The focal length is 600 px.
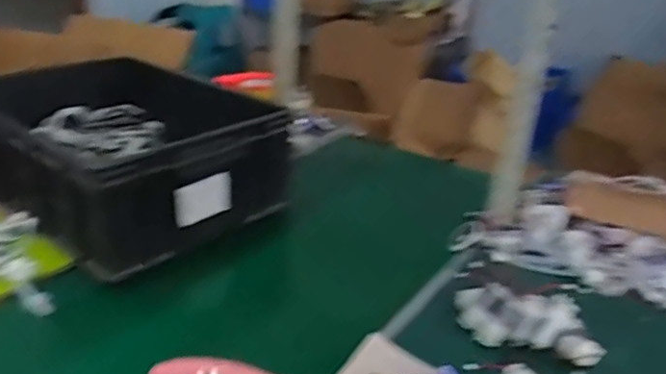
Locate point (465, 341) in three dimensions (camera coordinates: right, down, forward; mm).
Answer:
(159, 186, 729)

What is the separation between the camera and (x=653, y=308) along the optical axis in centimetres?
80.3

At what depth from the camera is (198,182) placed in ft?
2.752

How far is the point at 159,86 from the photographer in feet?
3.649

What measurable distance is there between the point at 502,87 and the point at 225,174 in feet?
7.149

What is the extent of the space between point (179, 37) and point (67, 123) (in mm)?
1499

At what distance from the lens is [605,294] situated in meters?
0.820

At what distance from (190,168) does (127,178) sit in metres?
0.090

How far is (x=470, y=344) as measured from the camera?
725mm

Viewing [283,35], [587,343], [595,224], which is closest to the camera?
[587,343]

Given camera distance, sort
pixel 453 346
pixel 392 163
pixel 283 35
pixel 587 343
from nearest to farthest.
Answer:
1. pixel 587 343
2. pixel 453 346
3. pixel 283 35
4. pixel 392 163

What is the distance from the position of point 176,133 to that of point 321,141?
0.311 metres

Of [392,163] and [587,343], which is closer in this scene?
[587,343]

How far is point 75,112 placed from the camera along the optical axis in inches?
45.16

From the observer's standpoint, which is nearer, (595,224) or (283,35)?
(595,224)

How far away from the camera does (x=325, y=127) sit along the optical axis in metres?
1.347

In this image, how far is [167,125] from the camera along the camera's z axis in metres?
1.190

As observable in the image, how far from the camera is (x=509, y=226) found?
0.935 meters

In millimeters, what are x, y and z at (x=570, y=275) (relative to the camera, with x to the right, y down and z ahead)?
(332, 124, 856)

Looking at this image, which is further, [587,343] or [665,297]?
[665,297]

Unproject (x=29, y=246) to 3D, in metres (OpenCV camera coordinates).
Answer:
(-0.428, 0.084, 0.835)

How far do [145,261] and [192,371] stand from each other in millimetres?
556

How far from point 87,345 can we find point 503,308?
594mm
